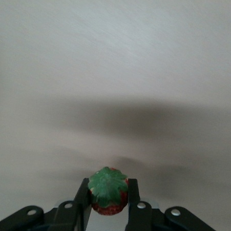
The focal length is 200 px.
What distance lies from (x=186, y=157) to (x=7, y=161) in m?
0.177

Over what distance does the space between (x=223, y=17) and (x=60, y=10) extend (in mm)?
137

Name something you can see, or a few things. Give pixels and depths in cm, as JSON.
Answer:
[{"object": "strawberry", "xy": [108, 191], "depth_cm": 13.3}]

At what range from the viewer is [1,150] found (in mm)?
201

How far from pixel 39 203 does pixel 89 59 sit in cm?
15.7

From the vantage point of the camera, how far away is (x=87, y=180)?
159mm

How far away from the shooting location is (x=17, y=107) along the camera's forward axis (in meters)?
0.191

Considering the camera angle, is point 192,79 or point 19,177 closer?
point 192,79

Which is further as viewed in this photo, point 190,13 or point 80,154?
point 80,154

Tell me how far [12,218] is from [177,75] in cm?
15.5

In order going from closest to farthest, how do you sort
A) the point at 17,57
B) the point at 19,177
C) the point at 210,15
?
the point at 210,15, the point at 17,57, the point at 19,177

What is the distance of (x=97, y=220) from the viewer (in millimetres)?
207

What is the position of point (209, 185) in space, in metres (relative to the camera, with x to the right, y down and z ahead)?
(0.091, 0.068, 0.189)

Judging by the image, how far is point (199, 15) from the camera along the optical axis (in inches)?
6.33

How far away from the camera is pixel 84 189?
0.142m

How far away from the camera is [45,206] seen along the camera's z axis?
0.685ft

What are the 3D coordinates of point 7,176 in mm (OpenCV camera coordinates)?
(-111, 62, 206)

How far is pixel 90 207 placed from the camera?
5.95 inches
